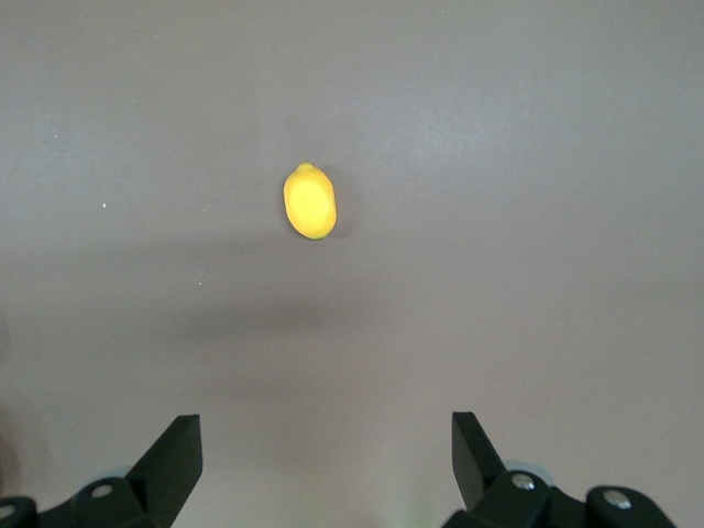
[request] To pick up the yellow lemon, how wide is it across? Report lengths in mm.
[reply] 59 mm.
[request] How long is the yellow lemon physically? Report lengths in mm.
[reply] 91 mm.
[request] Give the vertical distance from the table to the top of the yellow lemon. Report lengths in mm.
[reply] 47 mm.
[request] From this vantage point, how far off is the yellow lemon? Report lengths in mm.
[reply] 497 mm.
